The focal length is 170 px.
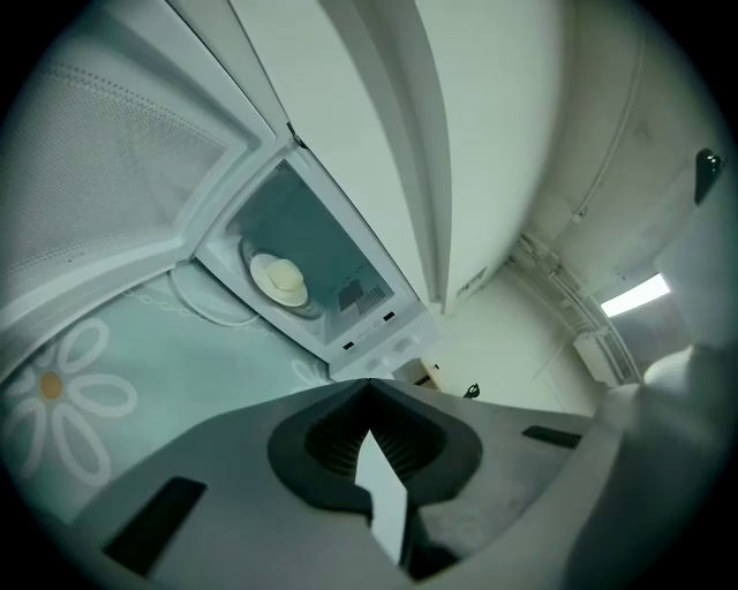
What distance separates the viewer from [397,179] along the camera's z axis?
2.317 feet

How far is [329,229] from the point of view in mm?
483

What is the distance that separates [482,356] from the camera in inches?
97.58

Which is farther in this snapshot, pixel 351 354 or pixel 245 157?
pixel 351 354

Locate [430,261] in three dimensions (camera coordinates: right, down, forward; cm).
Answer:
(55.1, -29.8, 148.4)

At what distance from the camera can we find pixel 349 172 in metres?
0.585

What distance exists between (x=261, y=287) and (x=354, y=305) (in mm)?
200

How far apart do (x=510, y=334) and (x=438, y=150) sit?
10.092 feet

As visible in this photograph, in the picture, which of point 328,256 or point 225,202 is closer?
point 225,202

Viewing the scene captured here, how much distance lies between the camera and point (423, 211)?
0.960m

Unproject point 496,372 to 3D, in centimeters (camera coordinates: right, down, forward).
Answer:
(203.4, 124.9, 228.2)

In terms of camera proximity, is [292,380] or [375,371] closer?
[292,380]

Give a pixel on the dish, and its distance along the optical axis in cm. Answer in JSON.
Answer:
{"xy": [280, 279], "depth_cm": 31.1}

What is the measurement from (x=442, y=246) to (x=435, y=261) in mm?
304

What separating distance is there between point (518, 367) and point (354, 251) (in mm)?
3211

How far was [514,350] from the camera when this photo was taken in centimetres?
229.6

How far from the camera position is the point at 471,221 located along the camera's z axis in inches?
40.49

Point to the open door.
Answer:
[103,174]

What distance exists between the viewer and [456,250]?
4.009ft
